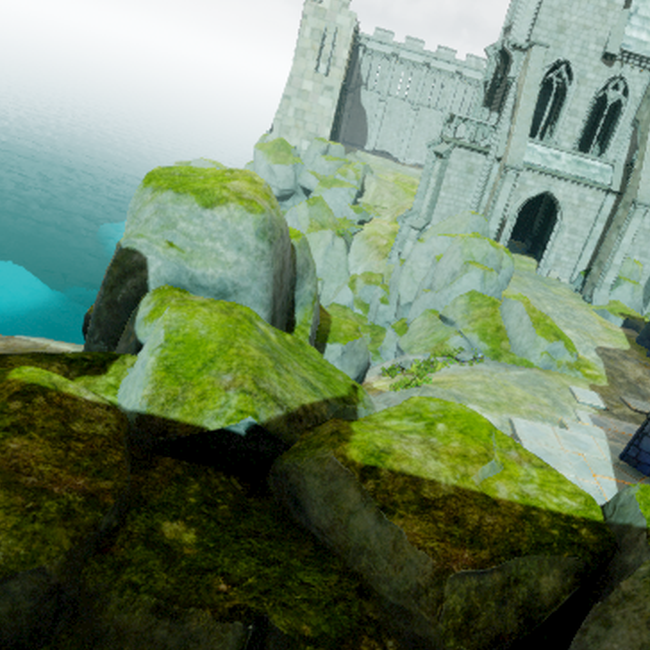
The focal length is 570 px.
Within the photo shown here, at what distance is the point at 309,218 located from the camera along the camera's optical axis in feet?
129

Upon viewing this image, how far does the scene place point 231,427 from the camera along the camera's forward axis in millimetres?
5012

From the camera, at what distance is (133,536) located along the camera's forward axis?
4061 mm

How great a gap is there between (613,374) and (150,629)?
2138 cm

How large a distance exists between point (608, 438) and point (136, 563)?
14422mm

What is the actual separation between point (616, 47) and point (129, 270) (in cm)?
3161

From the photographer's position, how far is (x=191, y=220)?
339 inches

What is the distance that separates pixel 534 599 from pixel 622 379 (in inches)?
766

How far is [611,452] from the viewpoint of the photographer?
47.0 ft

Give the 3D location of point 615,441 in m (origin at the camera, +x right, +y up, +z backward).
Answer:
(7.91, -3.19, -14.94)

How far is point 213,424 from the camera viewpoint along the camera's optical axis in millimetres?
5019

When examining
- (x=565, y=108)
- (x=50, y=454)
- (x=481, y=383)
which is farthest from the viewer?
(x=565, y=108)

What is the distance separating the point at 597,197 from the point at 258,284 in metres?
30.0

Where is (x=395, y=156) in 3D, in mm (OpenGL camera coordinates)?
(8511, 19710, -67980)

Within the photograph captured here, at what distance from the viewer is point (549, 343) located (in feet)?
65.6

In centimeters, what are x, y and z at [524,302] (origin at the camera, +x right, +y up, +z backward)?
(770, 82, -2161)

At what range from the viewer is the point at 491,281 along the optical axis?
82.2 feet

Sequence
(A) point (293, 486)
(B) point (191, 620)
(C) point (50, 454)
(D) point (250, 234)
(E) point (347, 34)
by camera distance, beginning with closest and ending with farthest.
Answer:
1. (B) point (191, 620)
2. (C) point (50, 454)
3. (A) point (293, 486)
4. (D) point (250, 234)
5. (E) point (347, 34)

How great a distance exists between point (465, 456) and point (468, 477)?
27 cm

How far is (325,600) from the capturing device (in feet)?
13.0

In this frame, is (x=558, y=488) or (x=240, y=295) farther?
(x=240, y=295)

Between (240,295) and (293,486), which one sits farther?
(240,295)

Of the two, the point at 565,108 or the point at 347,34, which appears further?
the point at 347,34
